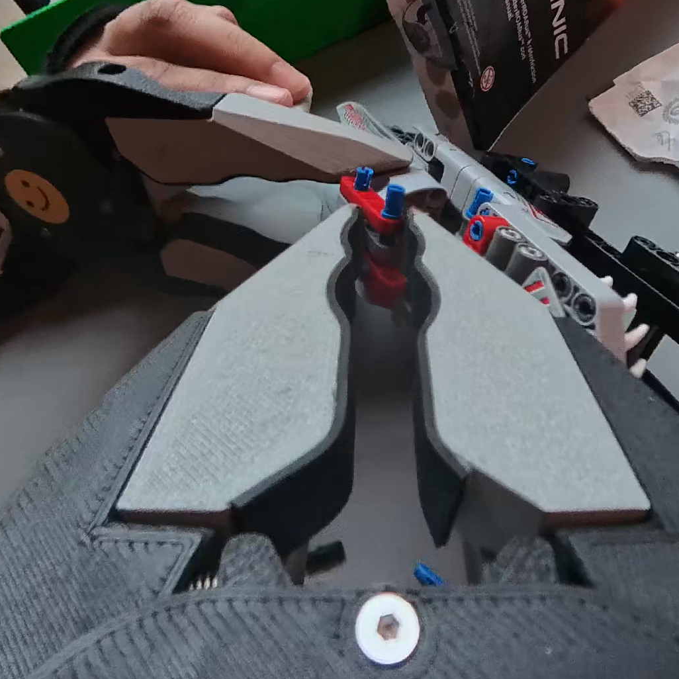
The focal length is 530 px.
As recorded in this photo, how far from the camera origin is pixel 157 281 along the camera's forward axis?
9.38 inches

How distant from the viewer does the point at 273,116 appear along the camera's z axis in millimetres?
164

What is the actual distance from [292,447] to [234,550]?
0.015 metres

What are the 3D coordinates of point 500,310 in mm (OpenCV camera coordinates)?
(30, -6, 95)

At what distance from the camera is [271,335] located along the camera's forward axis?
0.092m

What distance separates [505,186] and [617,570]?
0.119 m

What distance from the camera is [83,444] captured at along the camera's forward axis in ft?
0.254

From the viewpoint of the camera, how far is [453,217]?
0.538 feet

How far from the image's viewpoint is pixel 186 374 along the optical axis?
0.087 metres

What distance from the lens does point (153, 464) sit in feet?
0.244

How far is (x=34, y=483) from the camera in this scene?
7.3cm

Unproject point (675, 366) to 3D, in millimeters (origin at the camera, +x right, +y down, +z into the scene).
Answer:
(120, 8, 183)

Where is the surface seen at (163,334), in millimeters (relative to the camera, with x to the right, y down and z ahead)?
(-92, -7, 297)

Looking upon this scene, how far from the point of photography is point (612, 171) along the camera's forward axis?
223mm
